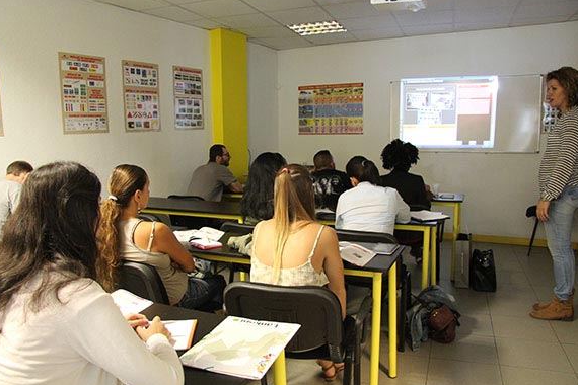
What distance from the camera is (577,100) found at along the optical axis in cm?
311

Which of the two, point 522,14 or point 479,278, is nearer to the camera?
point 479,278

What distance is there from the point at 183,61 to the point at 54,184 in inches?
168

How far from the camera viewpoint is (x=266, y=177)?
315cm

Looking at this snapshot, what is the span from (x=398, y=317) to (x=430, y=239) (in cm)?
73

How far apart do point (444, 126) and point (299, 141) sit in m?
1.94

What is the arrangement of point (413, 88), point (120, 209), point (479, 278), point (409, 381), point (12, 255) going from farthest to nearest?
point (413, 88)
point (479, 278)
point (409, 381)
point (120, 209)
point (12, 255)

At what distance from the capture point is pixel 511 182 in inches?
220

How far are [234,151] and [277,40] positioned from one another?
5.01ft

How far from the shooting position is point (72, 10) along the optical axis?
3852 mm

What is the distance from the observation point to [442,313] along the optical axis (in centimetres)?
304

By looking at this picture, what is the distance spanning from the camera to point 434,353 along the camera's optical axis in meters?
2.94

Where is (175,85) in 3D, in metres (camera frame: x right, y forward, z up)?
(-1.18, 4.95, 1.11)

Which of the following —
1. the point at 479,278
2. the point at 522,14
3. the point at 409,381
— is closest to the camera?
the point at 409,381

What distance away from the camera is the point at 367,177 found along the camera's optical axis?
122 inches

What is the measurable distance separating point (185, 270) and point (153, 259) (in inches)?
8.9

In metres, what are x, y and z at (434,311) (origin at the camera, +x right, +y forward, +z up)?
(0.93, 3.05, -0.76)

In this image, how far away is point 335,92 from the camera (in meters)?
6.34

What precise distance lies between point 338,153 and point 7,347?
5696 mm

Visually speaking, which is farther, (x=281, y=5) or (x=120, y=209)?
(x=281, y=5)

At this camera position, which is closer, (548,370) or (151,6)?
(548,370)

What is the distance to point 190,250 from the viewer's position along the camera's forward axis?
8.31ft

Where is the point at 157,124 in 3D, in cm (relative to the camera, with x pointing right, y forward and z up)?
(-132, 477, 69)
